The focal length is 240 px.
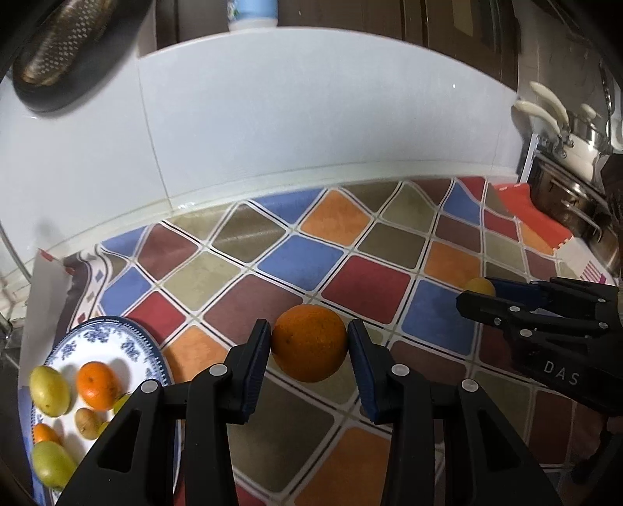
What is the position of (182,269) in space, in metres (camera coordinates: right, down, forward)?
(-0.144, 0.006, 0.245)

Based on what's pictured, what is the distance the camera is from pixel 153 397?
5.6 centimetres

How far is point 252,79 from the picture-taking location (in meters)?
0.195

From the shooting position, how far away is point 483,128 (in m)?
0.300

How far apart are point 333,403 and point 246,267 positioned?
159 millimetres

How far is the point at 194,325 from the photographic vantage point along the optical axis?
189mm

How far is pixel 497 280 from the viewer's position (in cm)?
14.1

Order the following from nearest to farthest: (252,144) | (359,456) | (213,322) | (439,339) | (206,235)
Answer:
1. (359,456)
2. (439,339)
3. (213,322)
4. (252,144)
5. (206,235)

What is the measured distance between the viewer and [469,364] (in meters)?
0.148

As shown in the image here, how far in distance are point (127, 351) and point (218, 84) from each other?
0.906 feet

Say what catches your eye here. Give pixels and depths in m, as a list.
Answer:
- blue-and-white plate (117, 335): 0.165 m
- chequered mat (351, 280): 0.223 m

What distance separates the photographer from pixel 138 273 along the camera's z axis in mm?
243

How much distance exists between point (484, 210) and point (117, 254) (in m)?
0.560

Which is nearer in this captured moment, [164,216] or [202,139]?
[202,139]

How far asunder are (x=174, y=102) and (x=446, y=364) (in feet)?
1.171

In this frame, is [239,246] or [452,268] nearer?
[452,268]

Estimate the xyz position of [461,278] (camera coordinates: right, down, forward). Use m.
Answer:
(0.162, 0.015, 0.218)

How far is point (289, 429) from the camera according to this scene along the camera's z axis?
127 millimetres
